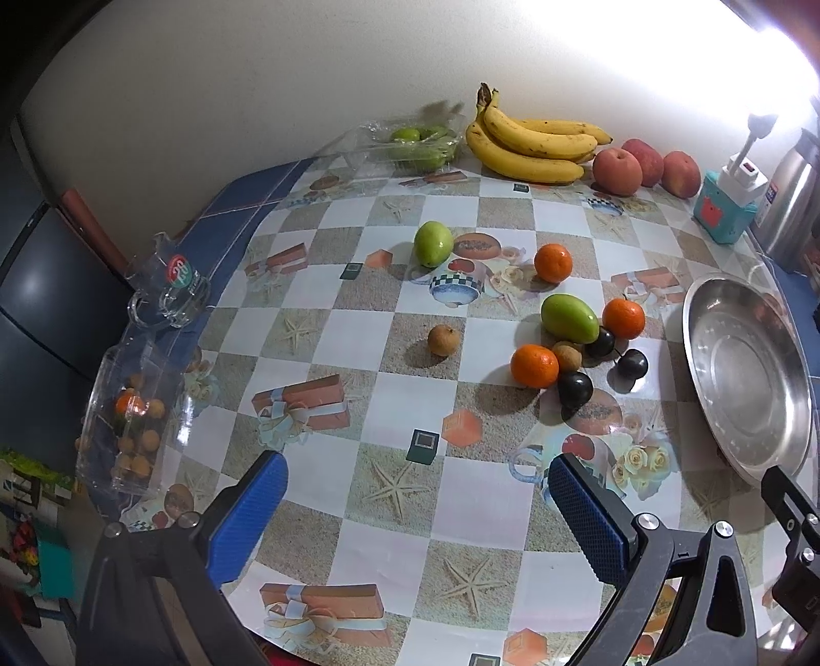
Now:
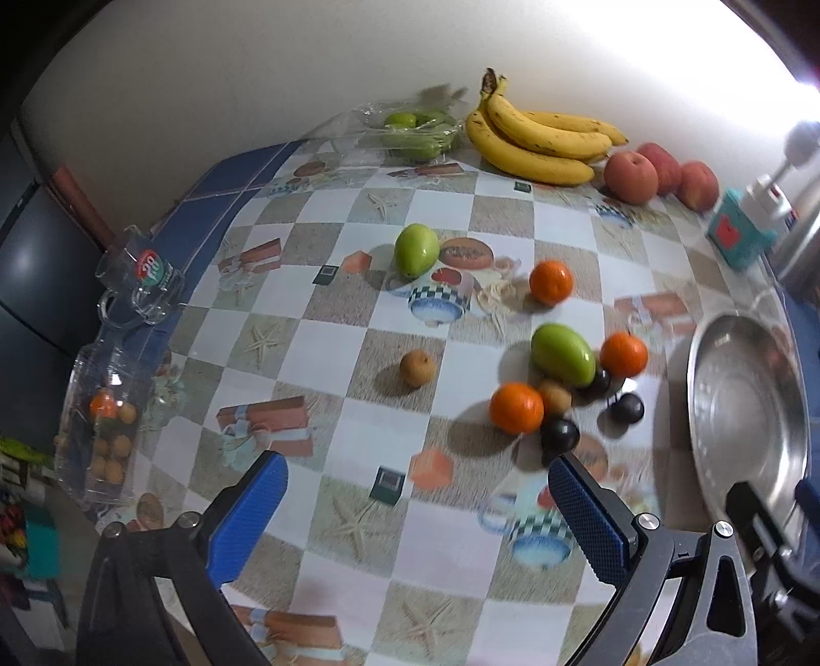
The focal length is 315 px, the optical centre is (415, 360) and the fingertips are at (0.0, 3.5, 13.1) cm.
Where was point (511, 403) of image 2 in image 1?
[530, 359]
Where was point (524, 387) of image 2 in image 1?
[539, 347]
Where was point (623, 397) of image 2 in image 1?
[628, 353]
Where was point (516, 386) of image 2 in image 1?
[532, 346]
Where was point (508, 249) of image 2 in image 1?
[513, 240]
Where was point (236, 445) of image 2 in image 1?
[272, 425]
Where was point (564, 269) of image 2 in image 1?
[563, 250]
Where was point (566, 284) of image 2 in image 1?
[567, 262]
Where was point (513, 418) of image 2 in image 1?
[532, 371]
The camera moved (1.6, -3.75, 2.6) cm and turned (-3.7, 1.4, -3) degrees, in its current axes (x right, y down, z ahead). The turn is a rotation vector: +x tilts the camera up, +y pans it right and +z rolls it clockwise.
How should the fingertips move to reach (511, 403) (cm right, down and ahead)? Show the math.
Match in image 1: (530, 359)
Lens distortion: small
With the camera's turn undone = (530, 359) rotated by (3.7, -1.4, 3) degrees = (522, 345)
Parallax in y = 345 - 403 = -58 px
Pixels from centre = 345 - 360 = -15 px
Depth = (focal length * move down - pixels from centre * move ahead) / parallax = (315 * (-3.75) - (-15) * 2.6) / (-58) = (-1181.25 - (-39)) / (-58) = -1142.25 / (-58) = 19.7 cm
Right of the camera ~ 6.3 cm
Down from the camera ~ 2.8 cm
Offset = (right, down, depth) - fingertips = (6.3, 2.8, 19.7) - (0.0, 3.5, 13.1) = (6.3, -0.7, 6.6) cm
Between the fingers? no
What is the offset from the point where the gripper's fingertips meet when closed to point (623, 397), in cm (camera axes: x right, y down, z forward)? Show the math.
Match in image 1: (628, 353)
Lens distortion: too large to triangulate
Depth ~ 19.3 cm
Right of the camera ~ 15.2 cm
Down from the camera ~ 2.7 cm
Offset = (right, down, depth) - fingertips = (15.2, 2.7, 19.3) - (0.0, 3.5, 13.1) = (15.2, -0.8, 6.2) cm
Between the fingers? no
